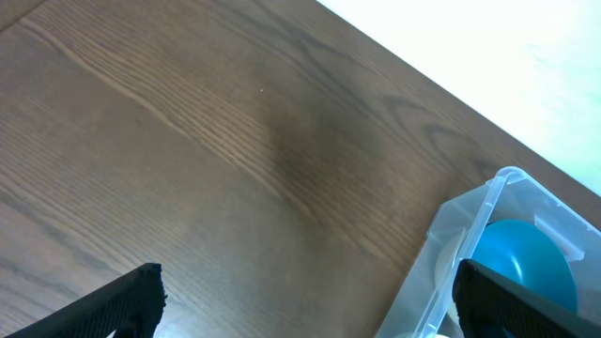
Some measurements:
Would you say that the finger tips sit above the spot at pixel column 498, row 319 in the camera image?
Yes.
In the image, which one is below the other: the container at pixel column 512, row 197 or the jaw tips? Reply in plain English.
The jaw tips appear below the container at pixel column 512, row 197 in the image.
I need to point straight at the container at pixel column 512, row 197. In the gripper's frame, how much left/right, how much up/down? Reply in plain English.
It's 0.282 m to the right and 0.141 m down in the gripper's frame.
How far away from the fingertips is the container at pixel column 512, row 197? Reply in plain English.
Looks like 0.421 m.
